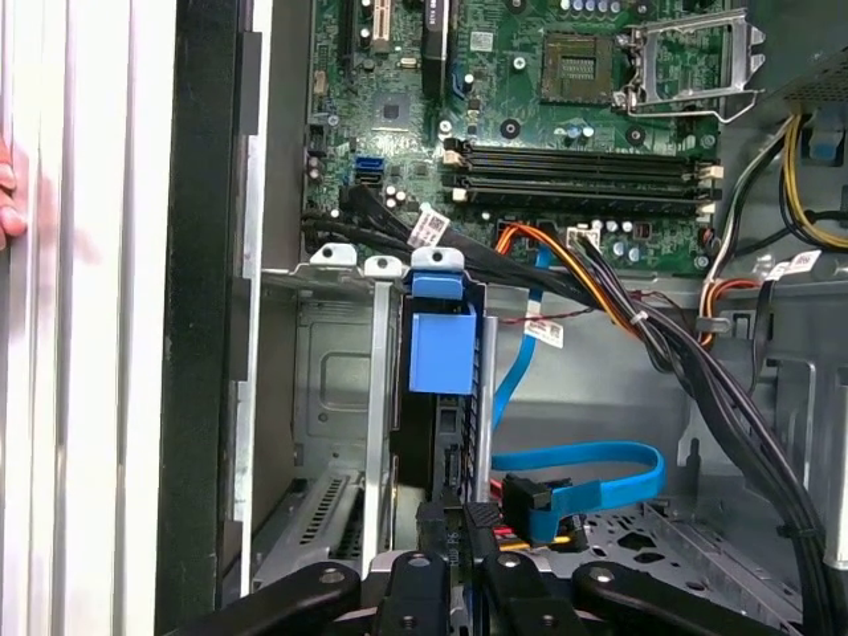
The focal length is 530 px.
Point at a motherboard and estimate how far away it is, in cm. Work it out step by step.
Location: (478, 109)
Edges: (309, 121), (718, 138)
Size in the image = √((718 - 309)² + (138 - 121)²) = 409 px
True size ≈ 24.4 cm
Distance from the camera = focal length × true size / size in the image = 530 × 24.4 / 409 = 31.6 cm
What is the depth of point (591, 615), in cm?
10.1
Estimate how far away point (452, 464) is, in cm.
18.1
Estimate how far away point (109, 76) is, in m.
0.331
